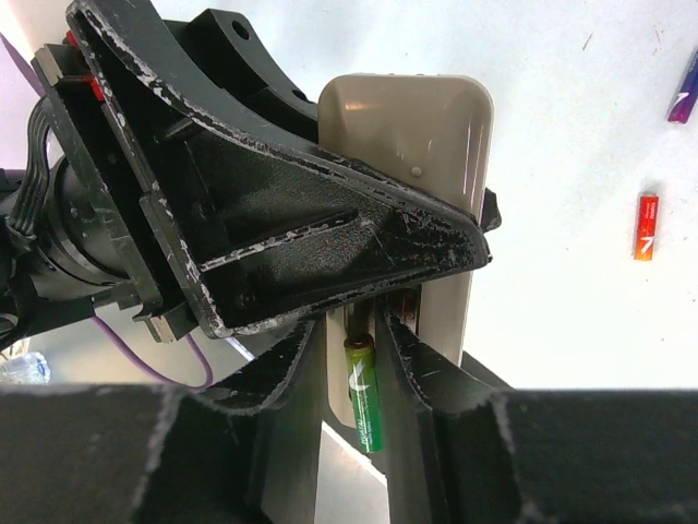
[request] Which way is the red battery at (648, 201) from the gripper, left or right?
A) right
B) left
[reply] A
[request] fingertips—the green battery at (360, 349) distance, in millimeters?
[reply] 16 mm
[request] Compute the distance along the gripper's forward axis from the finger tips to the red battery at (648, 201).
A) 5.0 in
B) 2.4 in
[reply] A
